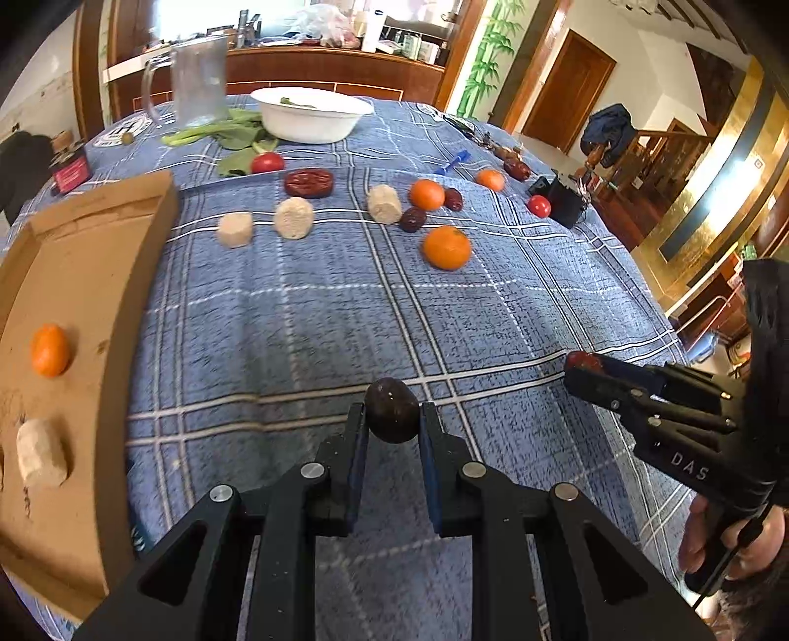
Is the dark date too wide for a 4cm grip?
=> Nope
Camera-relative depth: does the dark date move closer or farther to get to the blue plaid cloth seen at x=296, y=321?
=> Farther
